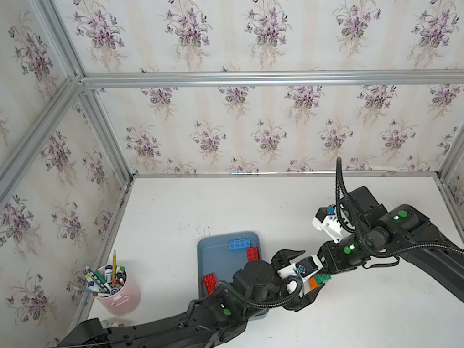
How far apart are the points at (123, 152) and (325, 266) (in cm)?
84.4
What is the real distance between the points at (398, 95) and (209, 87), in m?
0.596
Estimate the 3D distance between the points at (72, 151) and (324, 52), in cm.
77.6
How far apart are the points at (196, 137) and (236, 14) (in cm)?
42.6
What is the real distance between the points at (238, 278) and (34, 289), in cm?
56.4
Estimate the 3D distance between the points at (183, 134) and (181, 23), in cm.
36.7
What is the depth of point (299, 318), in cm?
89.7
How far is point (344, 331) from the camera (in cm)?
87.7
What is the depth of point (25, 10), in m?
0.775
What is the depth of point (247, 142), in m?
1.183
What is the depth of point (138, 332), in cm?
48.3
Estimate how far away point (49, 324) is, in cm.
84.8
